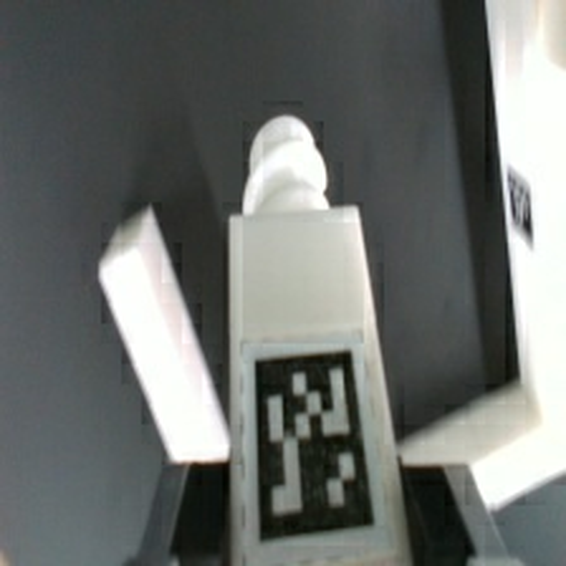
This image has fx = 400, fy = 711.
1. How far is the spot at pixel (236, 178) to the spot at pixel (456, 74) (cm)?
Approximately 12.1 cm.
2. Depth to the spot at pixel (41, 405), please. [cm]
Approximately 25.1 cm.
3. Tell me the distance from the viewpoint to the spot at pixel (496, 367). [cm]
Approximately 26.0 cm.
4. The spot at pixel (496, 367) is how far from the spot at pixel (549, 64) (cm)?
Approximately 11.9 cm.
5. Report the depth value at the spot at pixel (236, 178). [cm]
Approximately 22.0 cm.
6. How far from the spot at pixel (41, 405) is the spot at pixel (104, 294) (cm)?
Approximately 6.4 cm.
7. Which is nearer in depth, the spot at pixel (456, 74) or the spot at pixel (549, 64)?
The spot at pixel (549, 64).
